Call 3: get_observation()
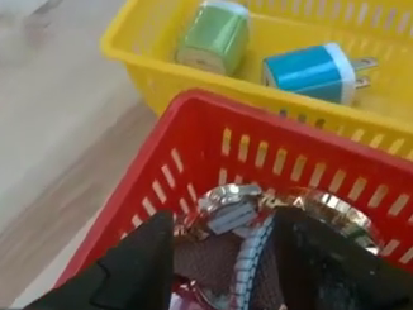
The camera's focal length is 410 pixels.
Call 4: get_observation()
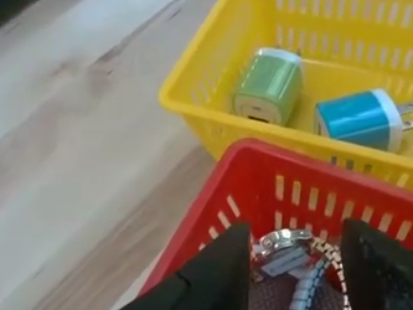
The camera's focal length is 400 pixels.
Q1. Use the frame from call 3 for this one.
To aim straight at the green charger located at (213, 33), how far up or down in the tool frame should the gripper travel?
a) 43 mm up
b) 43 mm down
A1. a

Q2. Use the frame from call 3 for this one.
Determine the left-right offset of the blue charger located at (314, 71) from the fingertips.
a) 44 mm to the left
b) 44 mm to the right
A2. b

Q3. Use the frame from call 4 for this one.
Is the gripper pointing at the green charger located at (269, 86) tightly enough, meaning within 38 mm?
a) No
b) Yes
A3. b

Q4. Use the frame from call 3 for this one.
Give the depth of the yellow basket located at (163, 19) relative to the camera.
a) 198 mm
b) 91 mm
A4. a

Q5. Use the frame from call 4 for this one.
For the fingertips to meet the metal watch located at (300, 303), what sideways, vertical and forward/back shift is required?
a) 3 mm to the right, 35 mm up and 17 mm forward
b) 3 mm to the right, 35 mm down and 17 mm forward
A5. b

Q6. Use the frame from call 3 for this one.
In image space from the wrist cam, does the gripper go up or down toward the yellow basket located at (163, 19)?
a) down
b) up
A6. b

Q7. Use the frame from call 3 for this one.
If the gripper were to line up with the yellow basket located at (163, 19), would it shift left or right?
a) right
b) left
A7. b

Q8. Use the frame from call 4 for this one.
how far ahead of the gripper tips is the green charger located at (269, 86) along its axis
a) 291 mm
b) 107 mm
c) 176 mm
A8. b

